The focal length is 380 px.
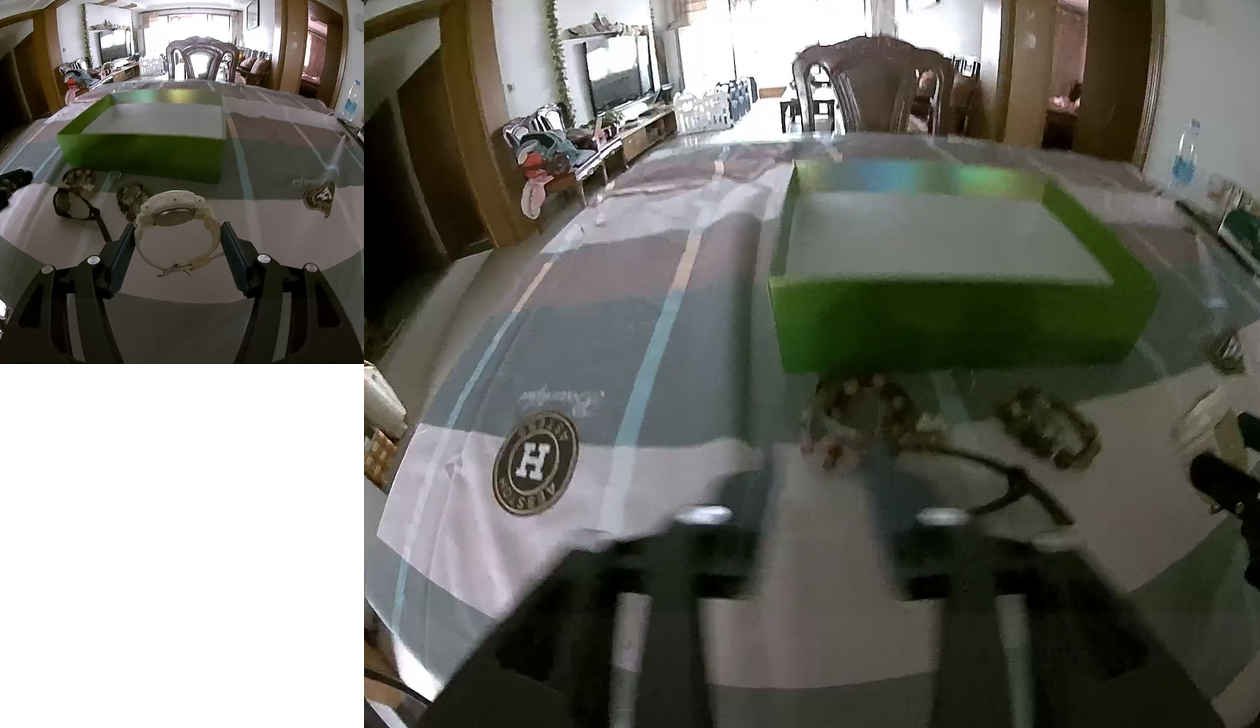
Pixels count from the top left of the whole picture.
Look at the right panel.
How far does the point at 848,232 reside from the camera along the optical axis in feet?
1.10

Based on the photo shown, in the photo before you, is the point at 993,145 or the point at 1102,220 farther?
the point at 993,145

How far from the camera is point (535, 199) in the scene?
84.15 inches

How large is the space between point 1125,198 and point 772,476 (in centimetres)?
71.1

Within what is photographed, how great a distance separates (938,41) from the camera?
245.3cm

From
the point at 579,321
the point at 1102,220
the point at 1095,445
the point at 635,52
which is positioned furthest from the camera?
the point at 635,52

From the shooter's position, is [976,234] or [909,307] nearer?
[909,307]

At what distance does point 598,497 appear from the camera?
18.8cm

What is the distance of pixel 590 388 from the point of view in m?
0.25

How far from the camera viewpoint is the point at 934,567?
72 mm

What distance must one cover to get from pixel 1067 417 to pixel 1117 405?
0.05m

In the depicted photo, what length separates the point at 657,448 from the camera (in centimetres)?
21.1

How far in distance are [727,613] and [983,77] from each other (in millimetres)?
2762

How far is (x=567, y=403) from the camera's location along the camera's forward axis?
236 millimetres

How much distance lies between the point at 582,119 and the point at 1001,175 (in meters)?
4.21

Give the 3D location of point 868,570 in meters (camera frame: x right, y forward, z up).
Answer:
(0.027, 0.161, -0.098)

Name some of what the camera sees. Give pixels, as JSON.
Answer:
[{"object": "bracelet", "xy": [857, 411]}, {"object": "glasses", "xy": [1018, 481]}]

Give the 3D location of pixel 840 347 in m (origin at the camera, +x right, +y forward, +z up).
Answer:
(0.017, 0.227, 0.010)
